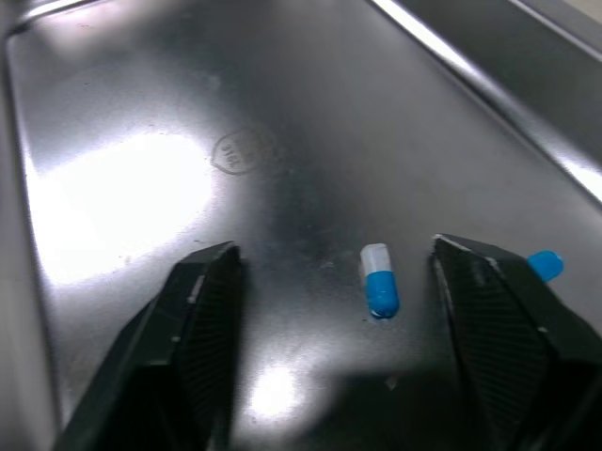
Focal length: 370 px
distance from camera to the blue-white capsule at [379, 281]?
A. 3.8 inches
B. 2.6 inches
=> A.
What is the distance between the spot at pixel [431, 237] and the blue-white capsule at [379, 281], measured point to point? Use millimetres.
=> 21 millimetres
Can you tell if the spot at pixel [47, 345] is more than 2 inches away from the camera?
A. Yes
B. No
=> A.
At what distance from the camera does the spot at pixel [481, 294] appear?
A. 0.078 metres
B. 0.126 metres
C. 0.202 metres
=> A.
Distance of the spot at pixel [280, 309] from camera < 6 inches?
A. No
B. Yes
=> B.
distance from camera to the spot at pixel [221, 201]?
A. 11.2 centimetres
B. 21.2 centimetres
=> A.
